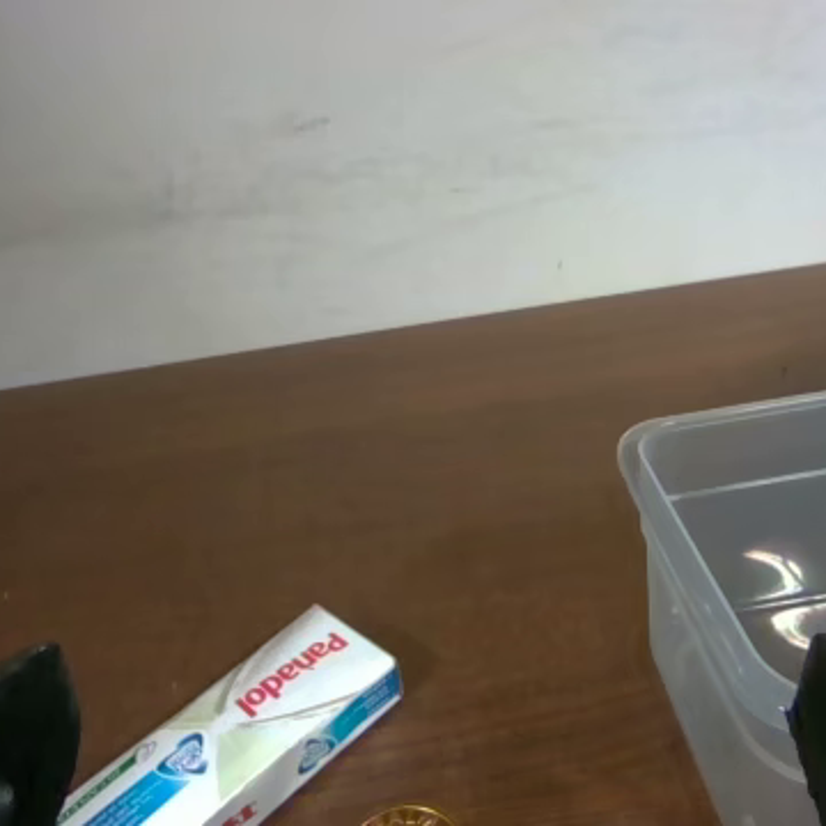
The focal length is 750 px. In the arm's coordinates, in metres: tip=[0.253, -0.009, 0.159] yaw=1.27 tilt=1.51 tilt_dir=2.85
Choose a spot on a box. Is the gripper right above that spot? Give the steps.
Box: pixel (248, 742)
Going straight down, the gripper lands: below the picture
Error right in the picture ≈ -0.085 m
Error up in the picture ≈ 0.099 m
Picture right, in the arm's axes = (cos(yaw), sin(yaw)) = (cos(1.27), sin(1.27)) = (0.296, 0.955)
Picture up, in the arm's axes = (-sin(yaw), cos(yaw)) = (-0.955, 0.296)
Move = error right × picture right + error up × picture up = -0.085 × (0.296, 0.955) + 0.099 × (-0.955, 0.296) = (-0.120, -0.052) m
New position = tip + move = (0.253, -0.009) + (-0.120, -0.052) = (0.133, -0.061) m
Length of the move = √((-0.120)² + (-0.052)²) = 0.131 m
Lined up (within 0.02 m)? 0.131 ≥ 0.02, so no
